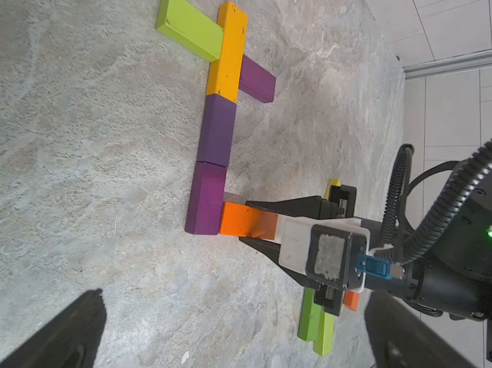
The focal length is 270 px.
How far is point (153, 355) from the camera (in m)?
0.215
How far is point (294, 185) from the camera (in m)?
0.367
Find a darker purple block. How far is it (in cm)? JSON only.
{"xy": [217, 130], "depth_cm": 25.2}
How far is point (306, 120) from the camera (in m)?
0.390
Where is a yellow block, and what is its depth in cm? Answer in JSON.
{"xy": [228, 50], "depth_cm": 26.4}
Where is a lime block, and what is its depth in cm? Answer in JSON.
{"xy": [188, 30], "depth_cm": 23.1}
